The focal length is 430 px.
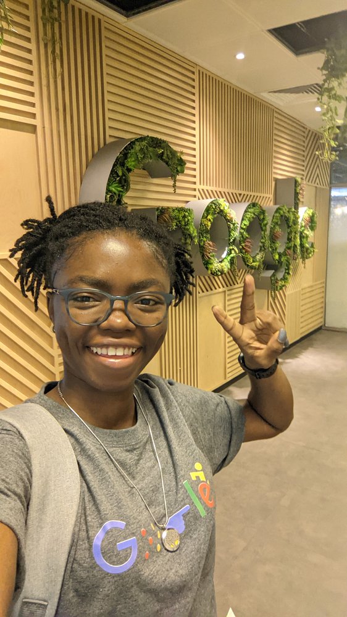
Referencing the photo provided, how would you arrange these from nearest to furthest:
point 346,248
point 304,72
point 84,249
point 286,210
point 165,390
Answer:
point 84,249, point 165,390, point 304,72, point 286,210, point 346,248

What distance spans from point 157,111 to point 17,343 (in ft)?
7.40

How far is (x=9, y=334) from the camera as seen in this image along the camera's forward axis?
259 centimetres

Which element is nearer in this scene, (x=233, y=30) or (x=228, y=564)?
(x=228, y=564)

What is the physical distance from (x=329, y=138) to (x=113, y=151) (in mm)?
1889

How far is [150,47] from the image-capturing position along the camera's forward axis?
3441mm

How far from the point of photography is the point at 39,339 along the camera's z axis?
277cm

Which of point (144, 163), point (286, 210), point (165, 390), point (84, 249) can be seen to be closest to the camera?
point (84, 249)

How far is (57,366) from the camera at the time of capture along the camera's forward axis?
2.93 meters

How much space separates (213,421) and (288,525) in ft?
6.26

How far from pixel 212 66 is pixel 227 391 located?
3.39 metres

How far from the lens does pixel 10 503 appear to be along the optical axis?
2.48 ft

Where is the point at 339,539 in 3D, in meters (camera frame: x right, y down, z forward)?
(1.02, 1.42, 2.63)

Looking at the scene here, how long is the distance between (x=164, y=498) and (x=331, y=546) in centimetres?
212

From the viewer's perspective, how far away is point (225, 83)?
14.6 ft

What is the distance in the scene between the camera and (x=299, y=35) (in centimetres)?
356

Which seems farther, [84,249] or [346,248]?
[346,248]

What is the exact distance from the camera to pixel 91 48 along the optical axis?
2.96 meters

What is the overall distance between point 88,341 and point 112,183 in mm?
2046

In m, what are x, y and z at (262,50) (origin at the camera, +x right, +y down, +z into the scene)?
(0.77, -2.22, 3.70)

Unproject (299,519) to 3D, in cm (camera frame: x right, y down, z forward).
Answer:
(82, 138, 282)

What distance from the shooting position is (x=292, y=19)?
315 centimetres

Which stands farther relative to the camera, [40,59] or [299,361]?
[299,361]
